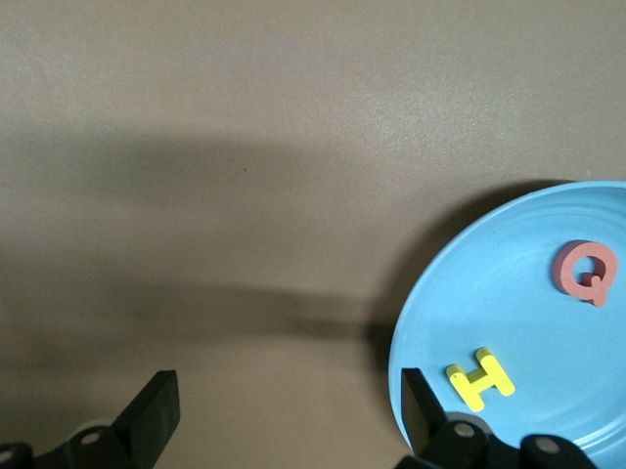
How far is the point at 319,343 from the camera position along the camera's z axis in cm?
22.3

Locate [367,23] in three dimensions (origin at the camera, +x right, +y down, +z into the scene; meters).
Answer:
(0.025, -0.104, 0.183)

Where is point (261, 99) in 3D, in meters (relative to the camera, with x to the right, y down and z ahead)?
(-0.027, -0.069, 0.191)

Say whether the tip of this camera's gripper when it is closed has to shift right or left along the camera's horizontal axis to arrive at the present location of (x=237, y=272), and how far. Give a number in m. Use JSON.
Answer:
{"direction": "left", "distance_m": 0.033}

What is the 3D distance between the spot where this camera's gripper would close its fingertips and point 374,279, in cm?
7.5

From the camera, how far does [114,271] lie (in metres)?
0.21

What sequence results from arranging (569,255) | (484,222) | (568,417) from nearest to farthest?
(484,222)
(569,255)
(568,417)

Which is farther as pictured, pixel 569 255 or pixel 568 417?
pixel 568 417

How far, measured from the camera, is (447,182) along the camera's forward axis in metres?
0.20

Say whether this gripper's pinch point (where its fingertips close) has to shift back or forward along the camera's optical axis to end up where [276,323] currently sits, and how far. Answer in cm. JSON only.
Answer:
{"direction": "forward", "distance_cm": 5.5}

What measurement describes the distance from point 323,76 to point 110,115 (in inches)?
4.33

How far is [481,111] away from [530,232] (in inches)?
2.75

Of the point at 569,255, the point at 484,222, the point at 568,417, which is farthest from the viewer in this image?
the point at 568,417

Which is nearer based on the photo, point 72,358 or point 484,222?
point 484,222

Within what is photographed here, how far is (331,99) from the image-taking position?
0.628 ft

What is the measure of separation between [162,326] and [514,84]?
23.2cm

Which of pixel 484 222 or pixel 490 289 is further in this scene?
pixel 490 289

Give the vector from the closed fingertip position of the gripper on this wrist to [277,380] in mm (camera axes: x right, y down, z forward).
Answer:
(-12, 28, 64)

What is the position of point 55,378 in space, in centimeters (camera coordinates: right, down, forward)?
(-15.6, 8.6, 22.5)

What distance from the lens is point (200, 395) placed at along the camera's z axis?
229 millimetres

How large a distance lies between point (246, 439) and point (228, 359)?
5.8 cm

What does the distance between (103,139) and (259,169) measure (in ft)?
0.27

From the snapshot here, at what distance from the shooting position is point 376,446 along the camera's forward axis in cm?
24.0

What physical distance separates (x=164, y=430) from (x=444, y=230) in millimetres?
162

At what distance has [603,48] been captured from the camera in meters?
0.19

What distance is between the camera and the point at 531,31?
186mm

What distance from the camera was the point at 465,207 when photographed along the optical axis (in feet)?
0.67
